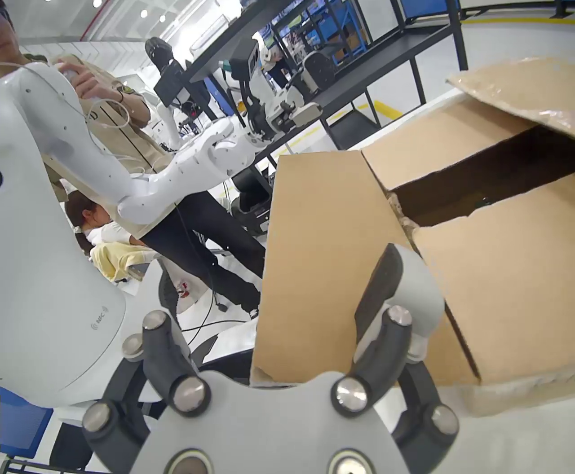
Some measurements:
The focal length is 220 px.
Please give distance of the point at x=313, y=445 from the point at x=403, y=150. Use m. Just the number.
0.293
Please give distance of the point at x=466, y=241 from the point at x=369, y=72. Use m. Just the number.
0.782
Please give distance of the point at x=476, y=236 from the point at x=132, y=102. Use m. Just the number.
1.032
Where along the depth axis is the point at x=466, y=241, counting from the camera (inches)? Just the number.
6.4
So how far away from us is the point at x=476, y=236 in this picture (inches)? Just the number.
6.3
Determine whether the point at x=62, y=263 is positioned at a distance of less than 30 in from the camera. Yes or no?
yes
